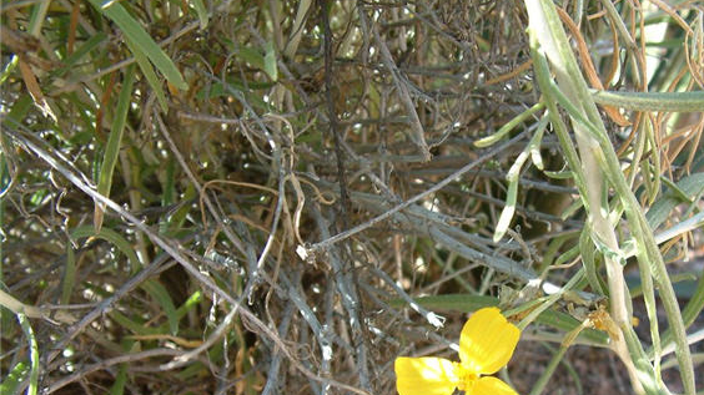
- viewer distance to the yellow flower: 12in
